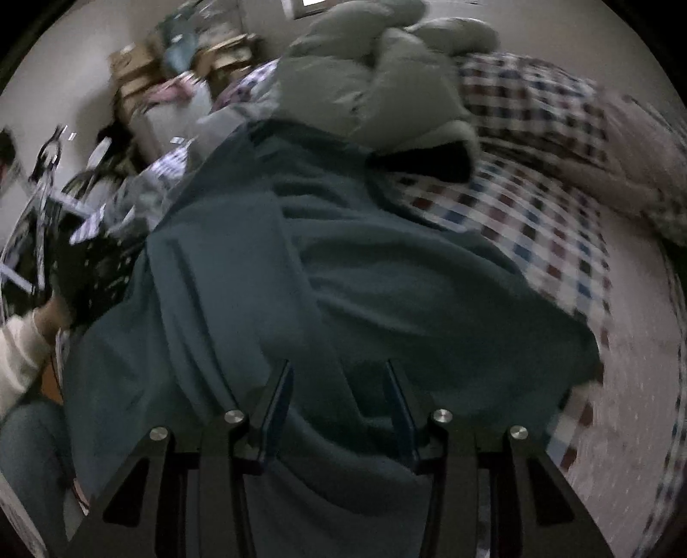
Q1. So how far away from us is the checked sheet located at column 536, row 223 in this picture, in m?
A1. 0.294 m.

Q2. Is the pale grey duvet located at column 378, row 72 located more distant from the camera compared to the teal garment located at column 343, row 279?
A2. Yes.

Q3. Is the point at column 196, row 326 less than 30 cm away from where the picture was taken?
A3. Yes.

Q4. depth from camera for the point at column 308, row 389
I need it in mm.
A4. 139 mm.

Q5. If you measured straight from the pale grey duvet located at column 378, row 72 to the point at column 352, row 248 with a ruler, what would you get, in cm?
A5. 30.8 cm.

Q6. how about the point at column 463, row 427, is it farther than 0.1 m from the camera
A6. No.

